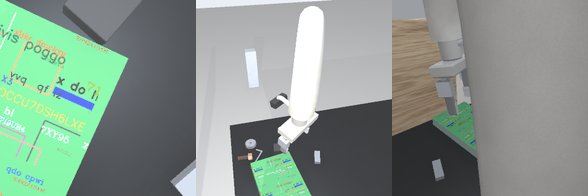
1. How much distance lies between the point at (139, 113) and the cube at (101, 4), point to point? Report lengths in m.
0.097
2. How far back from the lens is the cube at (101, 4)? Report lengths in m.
0.263
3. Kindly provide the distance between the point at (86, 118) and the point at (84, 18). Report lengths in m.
0.073
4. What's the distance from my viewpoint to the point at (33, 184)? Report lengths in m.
0.279
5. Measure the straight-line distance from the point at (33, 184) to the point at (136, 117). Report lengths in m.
0.098
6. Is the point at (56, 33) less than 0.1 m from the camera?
no
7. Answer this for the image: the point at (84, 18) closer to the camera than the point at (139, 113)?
yes
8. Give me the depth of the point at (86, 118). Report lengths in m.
0.280
